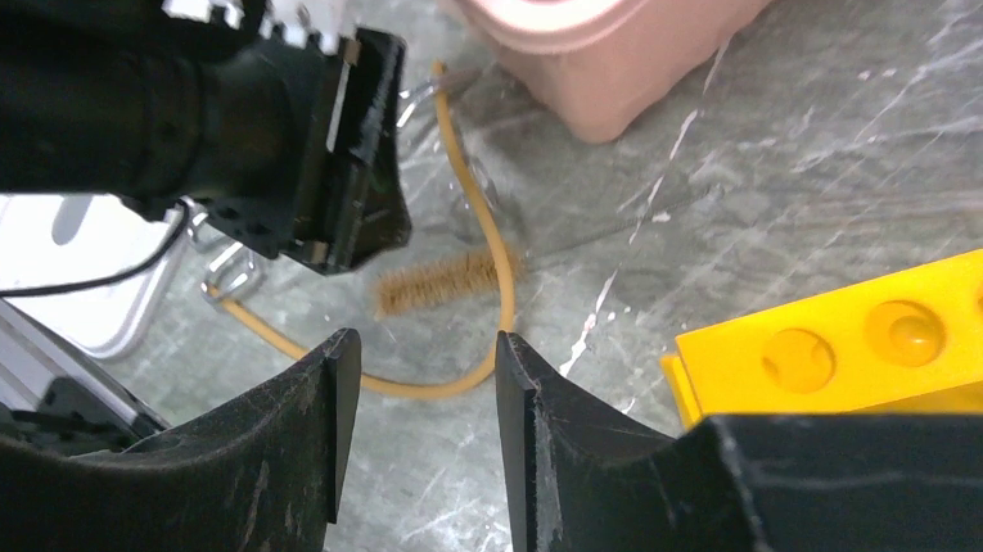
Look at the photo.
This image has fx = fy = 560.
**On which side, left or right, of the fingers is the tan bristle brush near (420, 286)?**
Left.

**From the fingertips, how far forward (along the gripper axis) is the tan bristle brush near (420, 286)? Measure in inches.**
5.2 inches.

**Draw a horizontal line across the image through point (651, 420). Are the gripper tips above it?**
Yes.

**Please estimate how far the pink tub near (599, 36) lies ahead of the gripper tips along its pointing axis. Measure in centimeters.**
11.2 centimeters.

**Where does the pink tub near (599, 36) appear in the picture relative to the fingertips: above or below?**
Above.

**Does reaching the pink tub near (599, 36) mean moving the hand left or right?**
Right.

